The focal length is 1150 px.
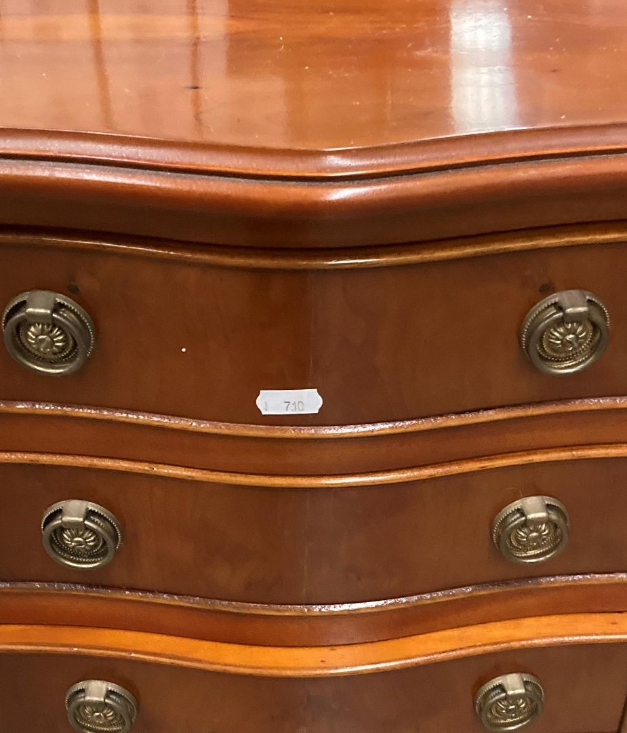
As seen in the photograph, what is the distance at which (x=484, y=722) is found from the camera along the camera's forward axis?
0.86 m

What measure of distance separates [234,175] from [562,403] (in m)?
0.26

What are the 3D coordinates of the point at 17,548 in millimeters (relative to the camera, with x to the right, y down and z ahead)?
(-200, 123, 773)

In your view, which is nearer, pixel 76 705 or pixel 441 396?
pixel 441 396

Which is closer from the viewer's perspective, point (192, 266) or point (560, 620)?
point (192, 266)

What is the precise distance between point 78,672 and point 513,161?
48 cm

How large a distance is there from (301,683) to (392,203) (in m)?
0.38

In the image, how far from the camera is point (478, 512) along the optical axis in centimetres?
76

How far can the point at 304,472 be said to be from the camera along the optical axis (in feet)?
2.35

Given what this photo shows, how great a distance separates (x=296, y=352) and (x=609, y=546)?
11.2 inches

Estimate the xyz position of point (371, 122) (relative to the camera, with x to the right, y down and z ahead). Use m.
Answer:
(0.03, -0.13, 0.62)

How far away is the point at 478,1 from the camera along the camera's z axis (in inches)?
29.6

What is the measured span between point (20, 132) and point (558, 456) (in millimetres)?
379

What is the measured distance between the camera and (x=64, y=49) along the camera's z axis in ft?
2.27

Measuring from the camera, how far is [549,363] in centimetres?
69

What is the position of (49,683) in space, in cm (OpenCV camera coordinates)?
(-20, 23, 83)

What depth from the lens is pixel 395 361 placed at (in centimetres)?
68

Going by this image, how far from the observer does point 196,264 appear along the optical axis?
0.64 meters

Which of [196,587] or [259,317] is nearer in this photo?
[259,317]

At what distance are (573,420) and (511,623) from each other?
0.60 ft

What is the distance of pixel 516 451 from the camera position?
2.41 ft
